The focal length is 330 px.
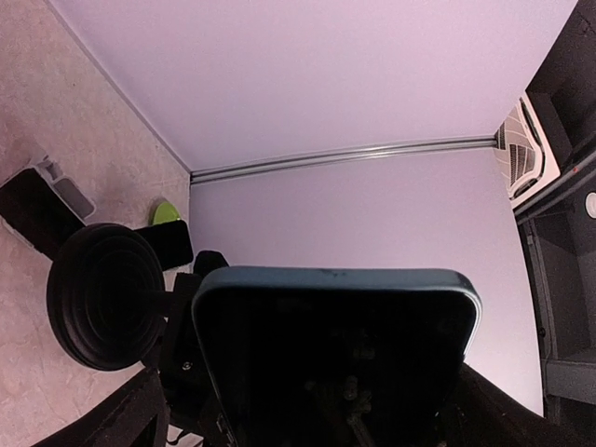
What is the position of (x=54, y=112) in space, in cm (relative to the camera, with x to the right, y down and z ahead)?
(-34.5, -15.8, 35.6)

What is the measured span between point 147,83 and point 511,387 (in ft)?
3.746

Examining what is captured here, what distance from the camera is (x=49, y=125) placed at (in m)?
0.347

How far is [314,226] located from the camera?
2.931ft

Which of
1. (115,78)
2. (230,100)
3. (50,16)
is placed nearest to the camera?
(50,16)

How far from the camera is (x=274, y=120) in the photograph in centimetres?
75.5

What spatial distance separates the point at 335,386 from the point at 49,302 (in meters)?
0.189

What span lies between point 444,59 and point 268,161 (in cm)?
55.4

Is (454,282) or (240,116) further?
(240,116)

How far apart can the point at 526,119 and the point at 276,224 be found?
84.88 inches

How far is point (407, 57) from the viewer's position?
0.581 m

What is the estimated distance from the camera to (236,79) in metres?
0.605

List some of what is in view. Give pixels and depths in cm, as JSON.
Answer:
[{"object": "phone", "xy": [331, 358], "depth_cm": 7.6}]

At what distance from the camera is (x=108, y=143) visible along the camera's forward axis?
0.497 m

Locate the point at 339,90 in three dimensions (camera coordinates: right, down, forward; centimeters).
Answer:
(8.7, -28.9, 67.2)

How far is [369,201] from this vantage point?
898 mm

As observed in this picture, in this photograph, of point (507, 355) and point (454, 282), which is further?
point (507, 355)

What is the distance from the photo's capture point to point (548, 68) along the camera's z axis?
1930mm
